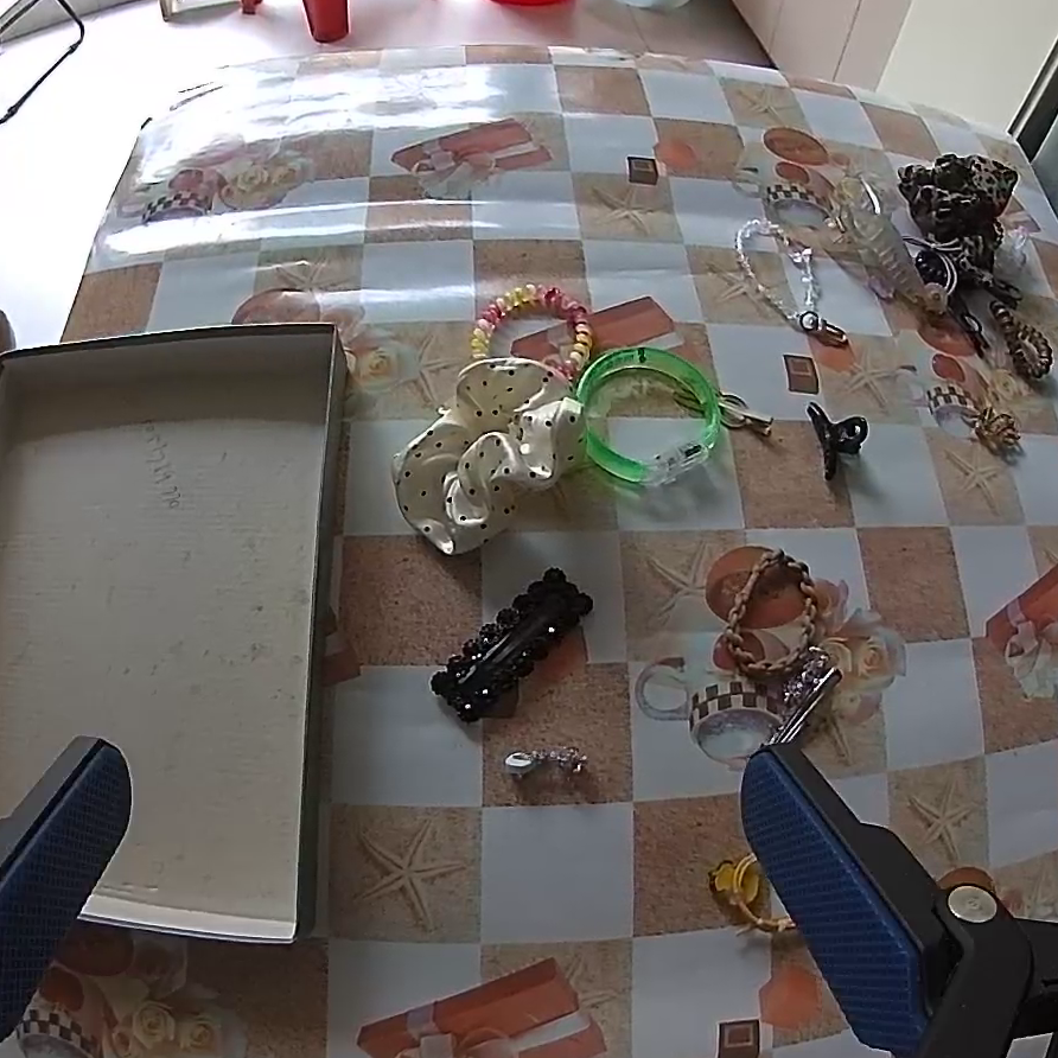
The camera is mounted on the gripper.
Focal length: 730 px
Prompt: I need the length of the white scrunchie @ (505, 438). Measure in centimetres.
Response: 10.0

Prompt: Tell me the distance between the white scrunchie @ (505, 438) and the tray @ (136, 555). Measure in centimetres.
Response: 19.4

